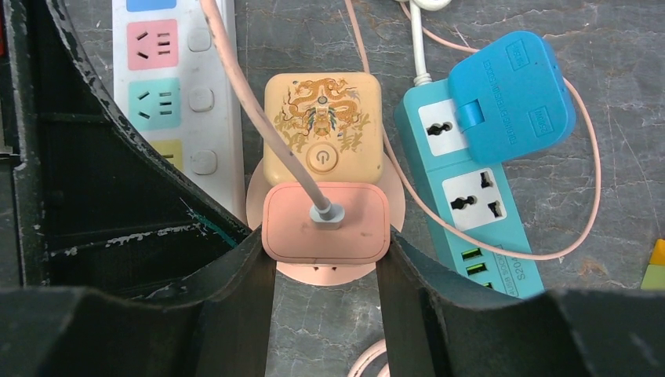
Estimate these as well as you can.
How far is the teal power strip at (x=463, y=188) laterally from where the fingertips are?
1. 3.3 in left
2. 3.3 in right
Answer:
2
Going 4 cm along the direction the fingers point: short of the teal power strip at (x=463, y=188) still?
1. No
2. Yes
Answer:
2
